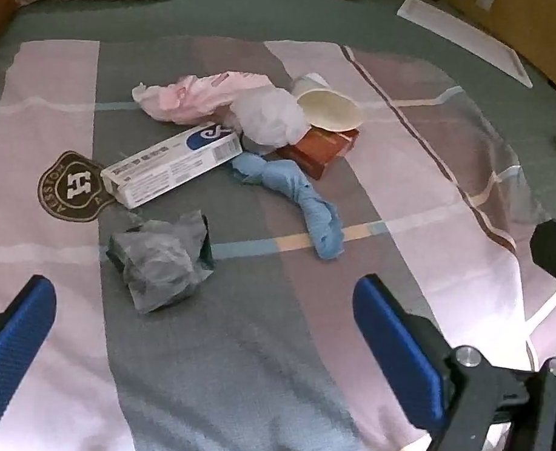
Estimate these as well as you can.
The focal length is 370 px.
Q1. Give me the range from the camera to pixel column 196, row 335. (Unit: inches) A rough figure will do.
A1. 10 in from the camera.

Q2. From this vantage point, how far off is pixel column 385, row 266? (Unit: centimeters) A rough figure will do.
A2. Depth: 34 cm.

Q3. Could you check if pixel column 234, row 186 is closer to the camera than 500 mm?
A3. yes

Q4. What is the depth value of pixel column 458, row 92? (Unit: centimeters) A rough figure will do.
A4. Looks like 60 cm.

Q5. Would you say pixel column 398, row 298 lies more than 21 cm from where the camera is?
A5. yes

